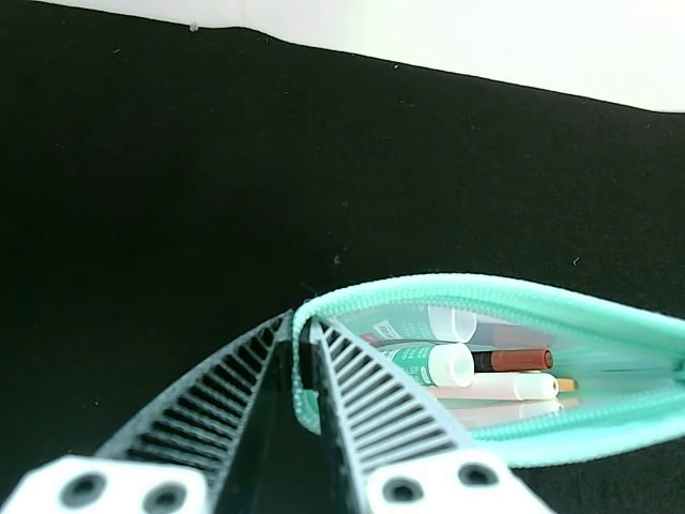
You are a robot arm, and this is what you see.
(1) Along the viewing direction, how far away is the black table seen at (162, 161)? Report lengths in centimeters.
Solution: 26.5 cm
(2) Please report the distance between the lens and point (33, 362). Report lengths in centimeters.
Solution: 24.6 cm
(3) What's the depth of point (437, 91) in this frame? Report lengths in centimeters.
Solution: 28.6 cm
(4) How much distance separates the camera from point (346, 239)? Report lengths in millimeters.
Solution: 270 mm
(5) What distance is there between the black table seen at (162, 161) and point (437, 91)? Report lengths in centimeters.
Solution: 16.2 cm
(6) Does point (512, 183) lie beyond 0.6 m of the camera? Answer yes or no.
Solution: No
